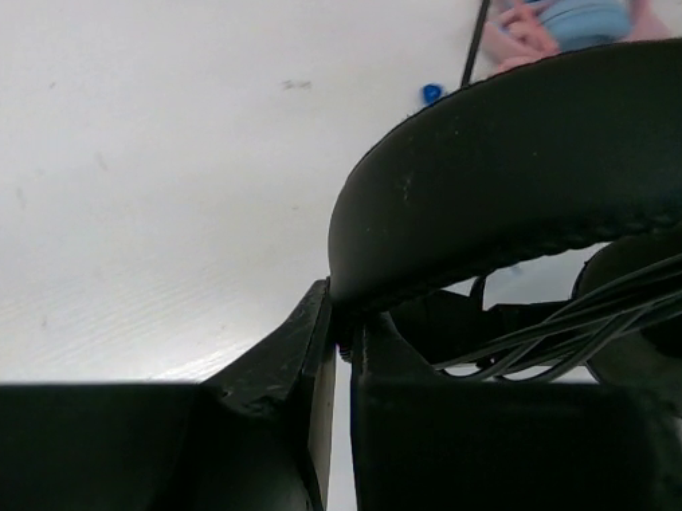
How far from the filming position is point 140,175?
16.97 inches

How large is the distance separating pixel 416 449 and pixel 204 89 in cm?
46.5

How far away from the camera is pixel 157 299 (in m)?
0.41

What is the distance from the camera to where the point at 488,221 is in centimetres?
8.6

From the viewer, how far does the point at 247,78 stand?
0.46 metres

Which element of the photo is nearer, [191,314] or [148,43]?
[191,314]

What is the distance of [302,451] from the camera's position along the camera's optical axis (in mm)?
72

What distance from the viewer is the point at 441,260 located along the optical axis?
9.2 cm

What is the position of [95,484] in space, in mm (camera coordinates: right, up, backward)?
(-15, -14, -32)

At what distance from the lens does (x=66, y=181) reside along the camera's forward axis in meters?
0.42

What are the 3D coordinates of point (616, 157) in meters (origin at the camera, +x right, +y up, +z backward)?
(0.041, 0.015, -0.076)

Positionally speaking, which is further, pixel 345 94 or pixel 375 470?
pixel 345 94

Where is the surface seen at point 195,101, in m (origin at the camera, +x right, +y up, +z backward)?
(-0.123, 0.131, -0.451)

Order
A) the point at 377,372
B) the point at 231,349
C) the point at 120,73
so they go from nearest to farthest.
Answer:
1. the point at 377,372
2. the point at 231,349
3. the point at 120,73

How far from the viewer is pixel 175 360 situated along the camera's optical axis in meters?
0.40

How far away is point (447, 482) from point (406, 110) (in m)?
0.47

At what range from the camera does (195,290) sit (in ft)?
1.36

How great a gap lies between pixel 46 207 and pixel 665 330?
42.2 cm

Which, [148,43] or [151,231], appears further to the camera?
[148,43]

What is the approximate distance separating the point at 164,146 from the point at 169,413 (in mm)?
436

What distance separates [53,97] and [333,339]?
42.3 centimetres

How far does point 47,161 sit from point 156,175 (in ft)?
0.28

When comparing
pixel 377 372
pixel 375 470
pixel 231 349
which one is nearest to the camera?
pixel 375 470
